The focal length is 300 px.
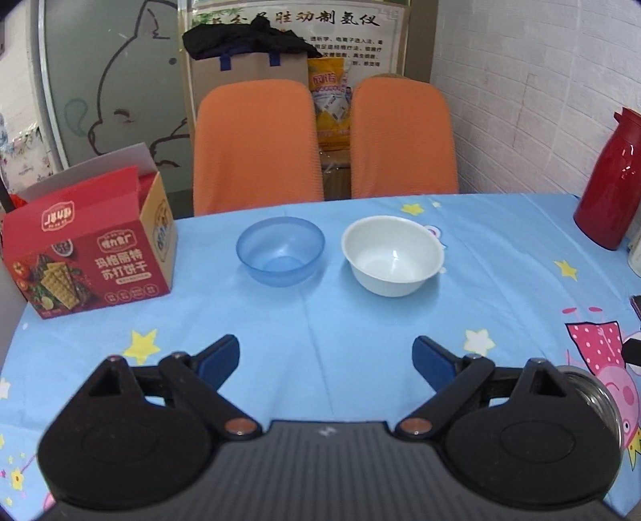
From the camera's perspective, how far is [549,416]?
0.170 ft

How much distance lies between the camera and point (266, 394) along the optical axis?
0.238m

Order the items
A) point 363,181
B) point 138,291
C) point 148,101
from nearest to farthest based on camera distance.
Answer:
point 138,291, point 363,181, point 148,101

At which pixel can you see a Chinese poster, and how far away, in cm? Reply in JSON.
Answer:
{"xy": [344, 24], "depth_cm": 91.2}

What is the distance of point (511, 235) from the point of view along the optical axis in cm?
42.2

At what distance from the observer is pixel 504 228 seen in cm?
43.6

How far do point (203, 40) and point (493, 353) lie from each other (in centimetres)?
116.1

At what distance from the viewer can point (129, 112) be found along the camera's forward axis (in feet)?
3.221

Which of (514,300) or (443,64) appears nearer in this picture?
(514,300)

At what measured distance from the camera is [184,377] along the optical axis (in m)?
0.075

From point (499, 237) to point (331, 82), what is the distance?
94.5 centimetres

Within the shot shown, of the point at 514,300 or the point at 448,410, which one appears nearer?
the point at 448,410

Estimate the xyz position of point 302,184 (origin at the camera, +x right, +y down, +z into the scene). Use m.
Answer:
(-0.079, -0.225, 0.798)

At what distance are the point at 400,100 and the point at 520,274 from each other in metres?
0.681

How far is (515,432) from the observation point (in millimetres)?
50

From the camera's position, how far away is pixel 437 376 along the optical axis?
114mm

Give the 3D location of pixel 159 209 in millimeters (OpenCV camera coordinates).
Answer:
(-210, -70, 318)

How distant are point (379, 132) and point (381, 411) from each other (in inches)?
31.26
